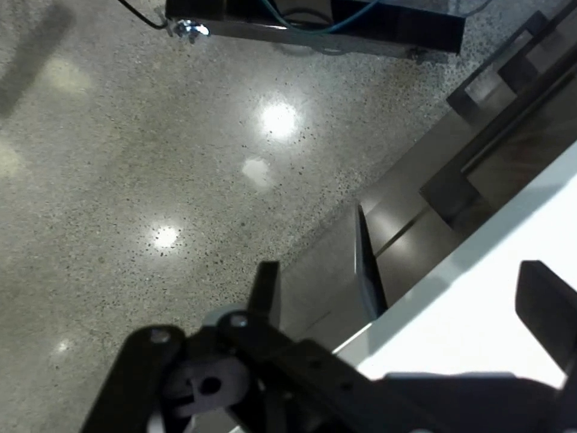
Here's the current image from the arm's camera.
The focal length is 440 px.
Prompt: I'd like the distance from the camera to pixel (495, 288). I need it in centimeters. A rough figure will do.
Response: 22 cm.

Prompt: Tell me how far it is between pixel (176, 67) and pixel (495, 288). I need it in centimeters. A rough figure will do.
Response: 103 cm.

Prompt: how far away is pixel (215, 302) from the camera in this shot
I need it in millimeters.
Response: 1182 mm.

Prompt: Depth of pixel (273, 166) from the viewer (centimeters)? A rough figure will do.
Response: 110 cm.

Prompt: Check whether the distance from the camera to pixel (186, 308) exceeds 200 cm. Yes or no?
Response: No.

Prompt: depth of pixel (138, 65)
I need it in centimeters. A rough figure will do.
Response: 110 cm.

